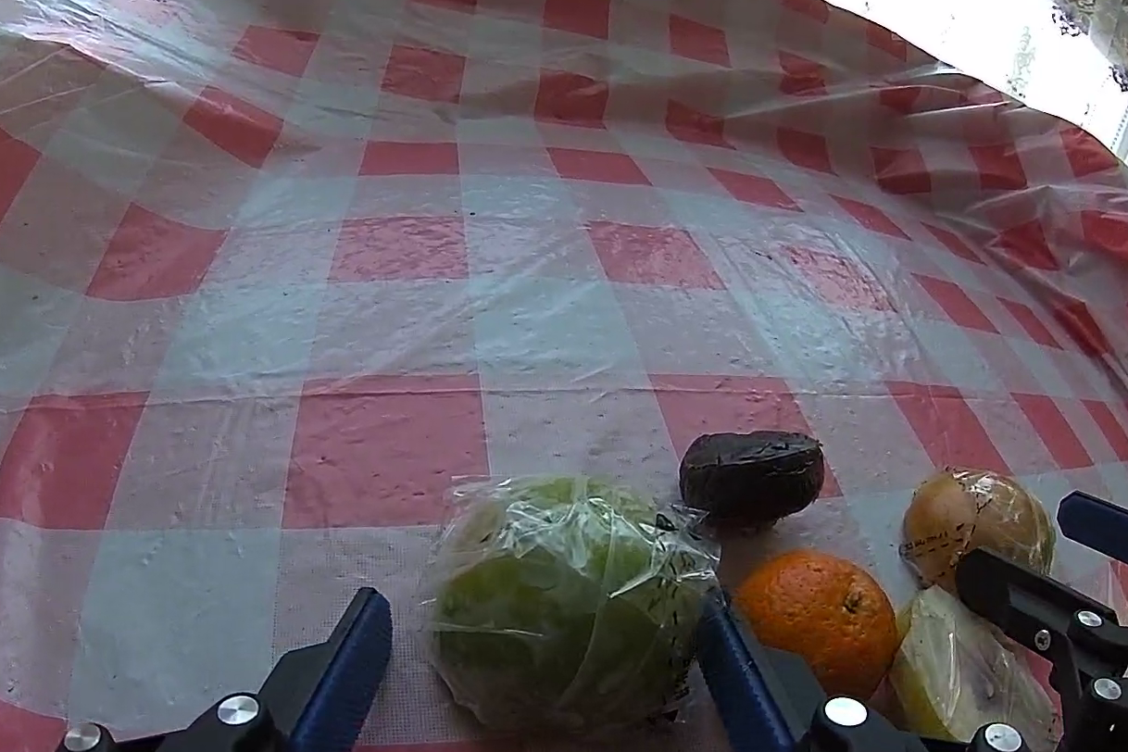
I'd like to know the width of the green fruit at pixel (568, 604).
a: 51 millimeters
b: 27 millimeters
a
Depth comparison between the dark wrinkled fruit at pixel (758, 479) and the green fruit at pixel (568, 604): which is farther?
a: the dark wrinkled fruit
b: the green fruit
a
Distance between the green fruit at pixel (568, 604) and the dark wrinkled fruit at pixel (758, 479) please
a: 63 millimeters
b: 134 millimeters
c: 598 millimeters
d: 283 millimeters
a
